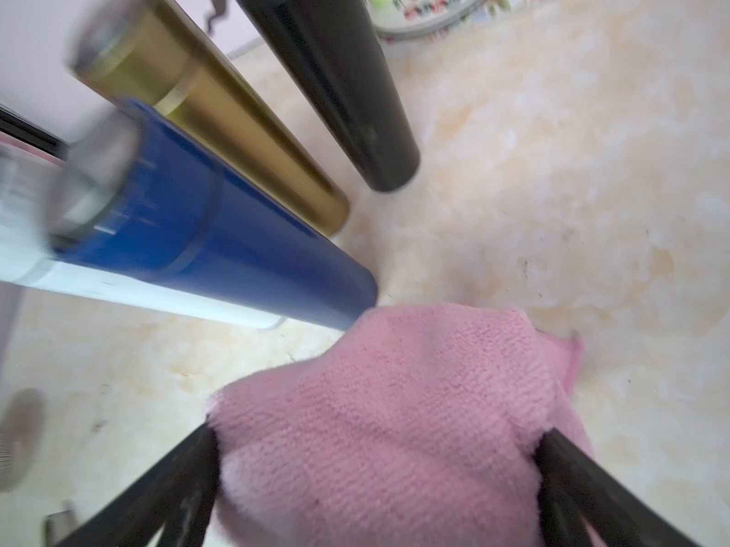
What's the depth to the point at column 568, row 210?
about 24.9 cm
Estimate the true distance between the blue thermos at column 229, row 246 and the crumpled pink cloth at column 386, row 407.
about 9.9 cm
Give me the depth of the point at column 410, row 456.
about 7.9 cm
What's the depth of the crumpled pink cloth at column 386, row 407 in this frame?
about 8.6 cm
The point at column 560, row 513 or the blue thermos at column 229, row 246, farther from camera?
the blue thermos at column 229, row 246
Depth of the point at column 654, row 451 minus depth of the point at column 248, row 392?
about 10.2 cm
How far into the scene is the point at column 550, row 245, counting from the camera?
about 24.8 cm
